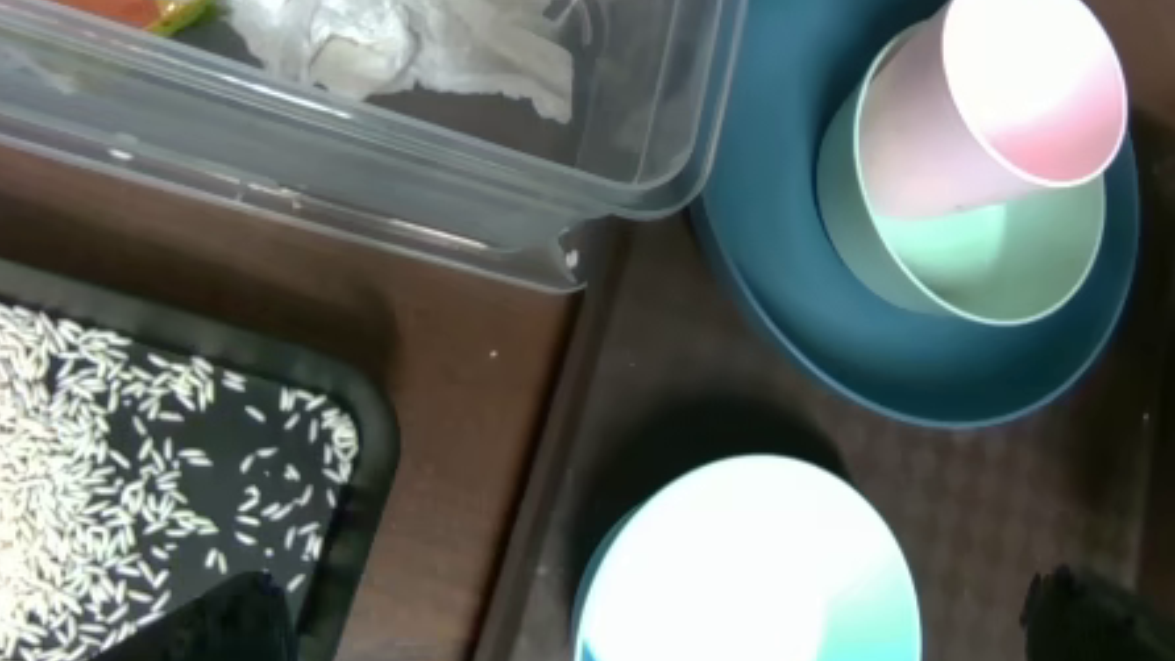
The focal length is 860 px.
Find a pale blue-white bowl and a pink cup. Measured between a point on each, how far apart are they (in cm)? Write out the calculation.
Pale blue-white bowl: pixel (744, 628), depth ≈ 30.8 cm
Pink cup: pixel (997, 109), depth ≈ 30.7 cm
Gap across the image ≈ 20.8 cm
Depth gap = 30.8 - 30.7 = 0.1 cm
Straight-line distance = √(gap across the image² + depth gap²) = √(20.8² + 0.1²) = 20.8 cm
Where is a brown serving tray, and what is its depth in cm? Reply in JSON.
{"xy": [1026, 496], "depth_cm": 37.0}
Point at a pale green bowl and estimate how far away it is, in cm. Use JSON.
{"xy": [991, 267], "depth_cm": 34.7}
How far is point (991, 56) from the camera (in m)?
0.290
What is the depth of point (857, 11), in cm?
35.0
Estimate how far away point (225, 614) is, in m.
0.090
